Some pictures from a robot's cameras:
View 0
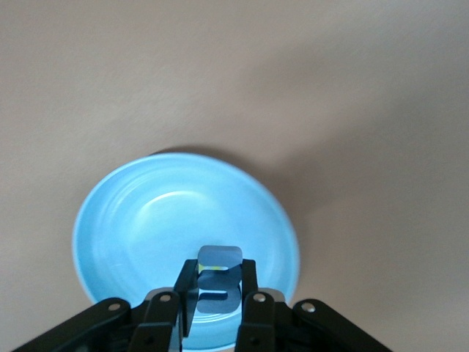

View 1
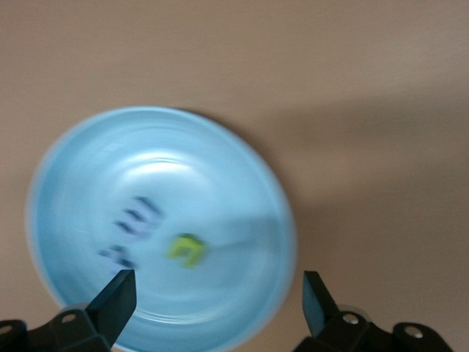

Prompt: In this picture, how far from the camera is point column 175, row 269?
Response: about 23.4 cm

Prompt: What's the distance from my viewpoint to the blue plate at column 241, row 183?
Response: about 21.0 cm

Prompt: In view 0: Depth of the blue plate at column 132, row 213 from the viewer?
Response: about 26.2 cm

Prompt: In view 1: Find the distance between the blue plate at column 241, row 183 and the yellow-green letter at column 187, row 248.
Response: about 6.8 cm

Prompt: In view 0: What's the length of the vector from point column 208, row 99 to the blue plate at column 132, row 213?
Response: about 12.5 cm

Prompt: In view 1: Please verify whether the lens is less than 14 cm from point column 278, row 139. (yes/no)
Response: no

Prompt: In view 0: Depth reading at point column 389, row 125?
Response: about 23.1 cm

